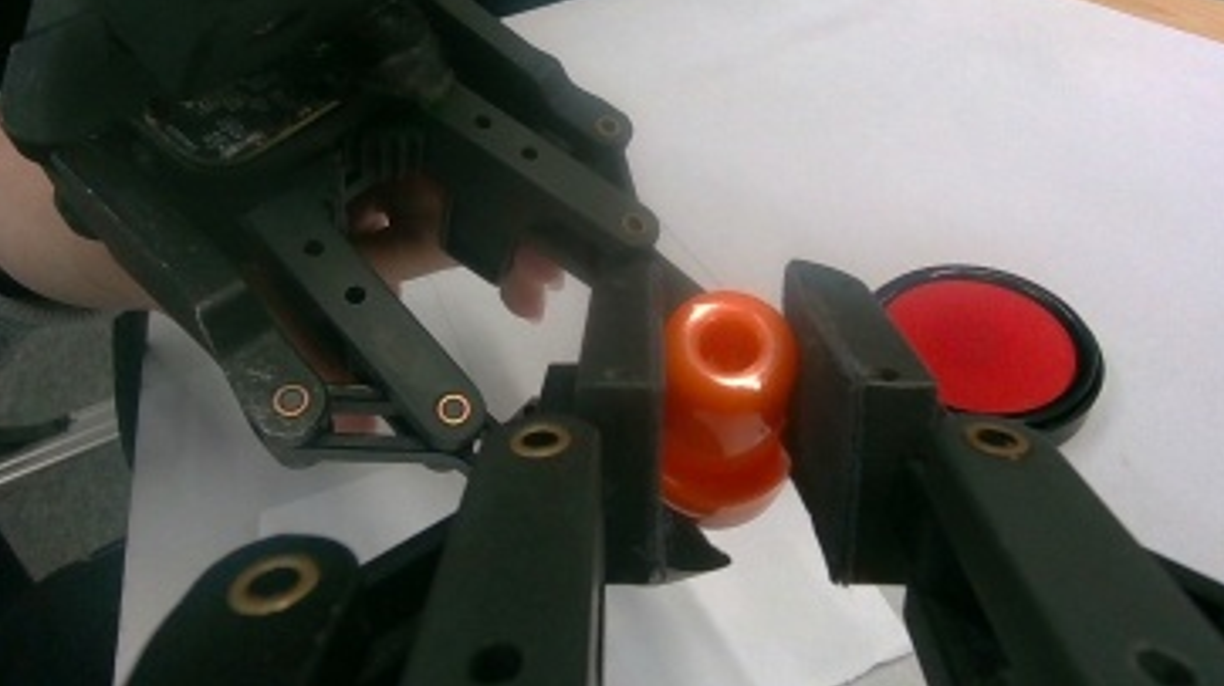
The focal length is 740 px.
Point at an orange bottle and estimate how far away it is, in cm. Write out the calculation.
Position in the image: (732, 349)
Opposite edges: (726, 526), (733, 293)
Apparent span = sqrt((733 - 726)^2 + (526 - 293)^2) = 233 px
True span ≈ 3.1 cm
Depth = focal length * true span / apparent span = 740 * 3.1 / 233 = 9.8 cm
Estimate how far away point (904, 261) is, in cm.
26.6
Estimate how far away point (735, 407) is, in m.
0.090
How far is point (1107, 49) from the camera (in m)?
0.368
